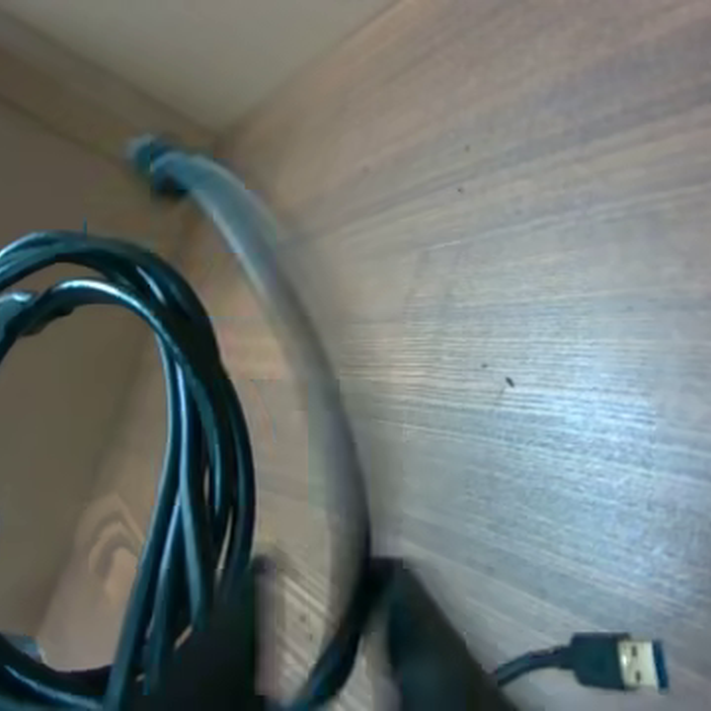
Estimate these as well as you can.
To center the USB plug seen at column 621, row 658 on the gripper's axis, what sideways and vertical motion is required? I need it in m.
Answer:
Move 0.108 meters to the right and 0.132 meters down.
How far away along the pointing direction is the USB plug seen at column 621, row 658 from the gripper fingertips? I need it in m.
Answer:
The USB plug seen at column 621, row 658: 0.099 meters.
